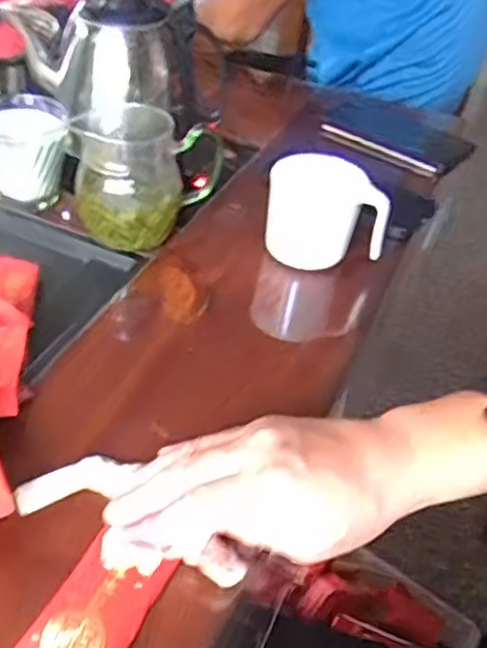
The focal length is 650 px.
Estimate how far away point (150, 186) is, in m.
0.52
